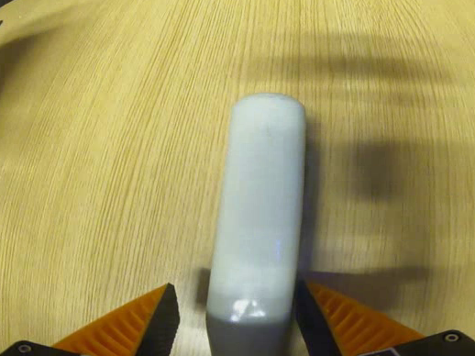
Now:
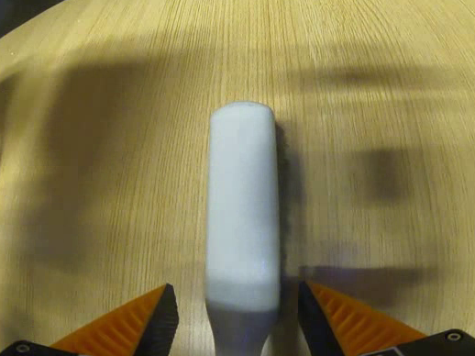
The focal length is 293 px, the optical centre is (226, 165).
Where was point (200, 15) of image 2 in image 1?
out of view
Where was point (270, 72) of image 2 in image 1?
[296, 61]
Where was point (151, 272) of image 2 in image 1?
[142, 263]
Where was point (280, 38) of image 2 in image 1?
[310, 27]
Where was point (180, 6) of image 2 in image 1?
out of view
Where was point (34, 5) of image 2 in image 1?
out of view
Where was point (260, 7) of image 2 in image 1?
out of view
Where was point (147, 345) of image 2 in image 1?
on the gripper
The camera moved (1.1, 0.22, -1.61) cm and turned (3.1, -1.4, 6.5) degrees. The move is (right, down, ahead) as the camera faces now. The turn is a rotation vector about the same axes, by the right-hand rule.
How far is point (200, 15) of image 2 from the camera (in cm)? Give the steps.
Match in image 1: out of view, so can't triangulate
Depth by eye ≈ 25.4 cm
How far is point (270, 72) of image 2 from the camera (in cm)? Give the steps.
Match in image 1: (296, 61)
Lens distortion: too large to triangulate
Depth by eye ≈ 20.7 cm
